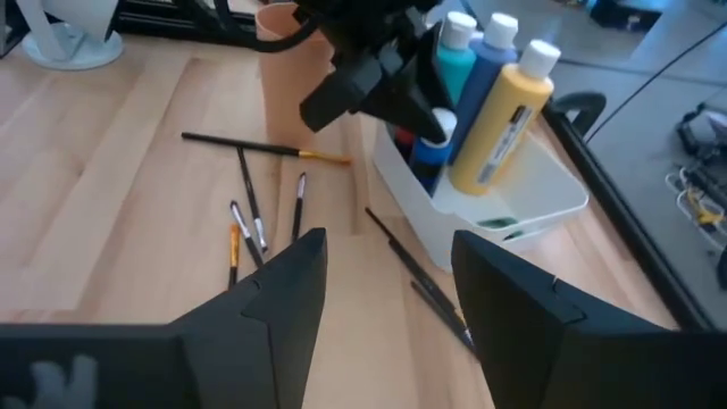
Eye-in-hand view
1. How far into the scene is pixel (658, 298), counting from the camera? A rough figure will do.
Along the camera's viewing axis, pixel (658, 298) is 37 cm out.
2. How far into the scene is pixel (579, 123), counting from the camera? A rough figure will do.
Along the camera's viewing axis, pixel (579, 123) is 58 cm out.
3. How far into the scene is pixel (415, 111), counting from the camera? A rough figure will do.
Along the camera's viewing axis, pixel (415, 111) is 27 cm out.
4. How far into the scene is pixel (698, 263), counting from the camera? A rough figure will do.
Along the camera's viewing axis, pixel (698, 263) is 164 cm out.
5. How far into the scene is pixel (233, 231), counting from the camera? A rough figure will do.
Along the camera's viewing axis, pixel (233, 231) is 33 cm out.
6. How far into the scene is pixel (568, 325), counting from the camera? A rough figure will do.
Along the camera's viewing axis, pixel (568, 325) is 6 cm out.
